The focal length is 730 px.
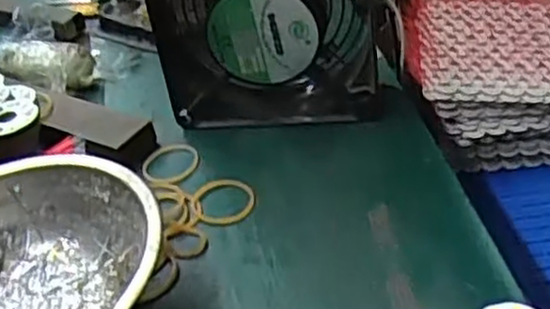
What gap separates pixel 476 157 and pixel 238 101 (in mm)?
710

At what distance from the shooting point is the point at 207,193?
38.7 centimetres

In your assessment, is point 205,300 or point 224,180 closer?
point 205,300

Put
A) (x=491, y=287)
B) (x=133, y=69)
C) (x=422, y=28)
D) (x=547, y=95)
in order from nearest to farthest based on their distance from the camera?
(x=491, y=287) < (x=133, y=69) < (x=547, y=95) < (x=422, y=28)

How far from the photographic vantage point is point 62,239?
360 millimetres

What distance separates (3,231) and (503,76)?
81.2cm

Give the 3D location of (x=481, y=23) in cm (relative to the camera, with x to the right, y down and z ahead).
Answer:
(31.6, -20.1, 109.9)

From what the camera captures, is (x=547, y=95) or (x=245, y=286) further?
(x=547, y=95)

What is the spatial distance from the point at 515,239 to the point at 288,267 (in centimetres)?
70.7

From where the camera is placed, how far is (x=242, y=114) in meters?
0.434

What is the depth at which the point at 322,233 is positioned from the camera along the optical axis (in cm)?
35.8

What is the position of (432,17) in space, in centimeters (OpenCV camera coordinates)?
(24.5, -21.4, 112.3)

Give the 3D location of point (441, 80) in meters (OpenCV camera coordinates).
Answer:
(0.235, -0.105, 1.021)

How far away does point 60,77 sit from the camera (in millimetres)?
475

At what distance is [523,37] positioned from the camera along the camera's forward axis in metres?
1.067

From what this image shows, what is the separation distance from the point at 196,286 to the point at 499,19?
89.5 centimetres

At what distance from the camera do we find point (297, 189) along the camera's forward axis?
1.276ft

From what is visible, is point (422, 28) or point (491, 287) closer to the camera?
point (491, 287)

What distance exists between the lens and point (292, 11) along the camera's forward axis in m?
0.380

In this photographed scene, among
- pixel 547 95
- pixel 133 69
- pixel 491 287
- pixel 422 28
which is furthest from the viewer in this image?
pixel 422 28

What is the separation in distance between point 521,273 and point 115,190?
0.716 m

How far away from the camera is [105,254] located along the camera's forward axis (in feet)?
1.147

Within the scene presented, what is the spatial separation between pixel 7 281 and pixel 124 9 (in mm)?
256
